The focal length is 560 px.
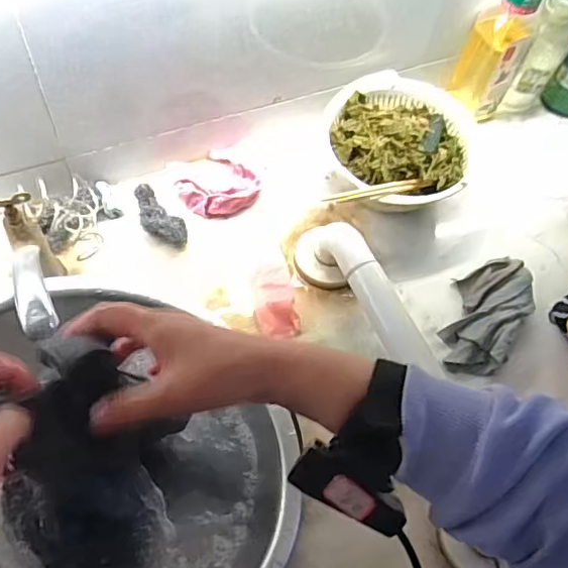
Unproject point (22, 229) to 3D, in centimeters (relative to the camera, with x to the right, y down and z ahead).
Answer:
(-24.3, -5.0, 50.9)

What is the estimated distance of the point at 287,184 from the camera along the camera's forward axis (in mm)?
691

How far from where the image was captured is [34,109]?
54.0cm

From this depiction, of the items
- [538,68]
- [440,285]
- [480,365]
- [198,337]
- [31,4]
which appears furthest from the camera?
[538,68]

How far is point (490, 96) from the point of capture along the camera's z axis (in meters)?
0.748

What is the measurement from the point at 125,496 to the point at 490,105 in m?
0.653

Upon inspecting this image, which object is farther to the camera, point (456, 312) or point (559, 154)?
point (559, 154)

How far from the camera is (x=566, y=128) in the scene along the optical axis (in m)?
0.802

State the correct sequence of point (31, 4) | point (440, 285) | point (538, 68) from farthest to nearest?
point (538, 68), point (440, 285), point (31, 4)

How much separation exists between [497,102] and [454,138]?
5.42 inches

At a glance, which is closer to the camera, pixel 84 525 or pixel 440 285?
pixel 84 525

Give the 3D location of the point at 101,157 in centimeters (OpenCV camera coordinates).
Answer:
(-21.6, -14.7, 65.7)

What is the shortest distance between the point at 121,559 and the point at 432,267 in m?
0.455

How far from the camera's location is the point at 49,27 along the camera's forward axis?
1.594ft

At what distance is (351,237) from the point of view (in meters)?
0.586

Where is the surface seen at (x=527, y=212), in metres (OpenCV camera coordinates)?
(0.298, -0.086, 0.722)

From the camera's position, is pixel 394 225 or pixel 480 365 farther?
pixel 394 225

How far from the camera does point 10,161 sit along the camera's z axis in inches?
22.74

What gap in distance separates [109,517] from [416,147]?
0.500m

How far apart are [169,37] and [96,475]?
0.417 metres

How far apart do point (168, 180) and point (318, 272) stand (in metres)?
0.209

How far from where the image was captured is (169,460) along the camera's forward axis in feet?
1.783

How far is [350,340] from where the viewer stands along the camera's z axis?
23.32 inches
